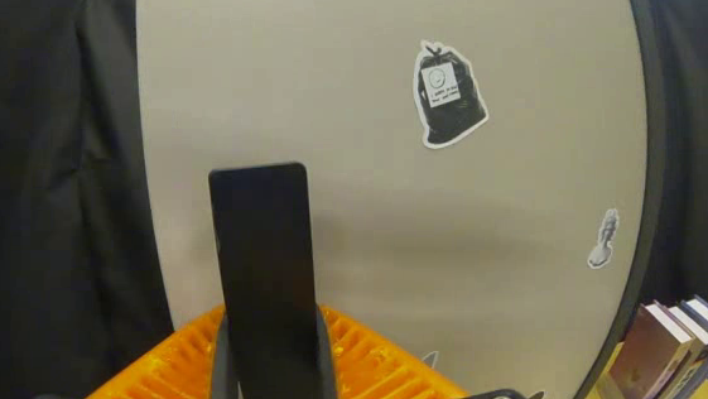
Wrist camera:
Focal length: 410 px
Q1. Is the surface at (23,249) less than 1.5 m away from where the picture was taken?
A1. Yes.

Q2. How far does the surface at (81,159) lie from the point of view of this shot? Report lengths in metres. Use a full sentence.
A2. Relative to the camera, the surface at (81,159) sits at a depth of 0.99 m.

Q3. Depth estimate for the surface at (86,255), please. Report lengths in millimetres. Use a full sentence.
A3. The surface at (86,255) has a depth from the camera of 987 mm.

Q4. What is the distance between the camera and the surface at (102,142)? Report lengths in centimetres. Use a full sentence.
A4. The surface at (102,142) appears at a camera distance of 99 cm.

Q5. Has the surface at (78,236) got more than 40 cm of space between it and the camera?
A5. Yes.

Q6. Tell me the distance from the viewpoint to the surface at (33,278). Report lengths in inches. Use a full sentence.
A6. The estimated depth of the surface at (33,278) from the camera is 31 in.

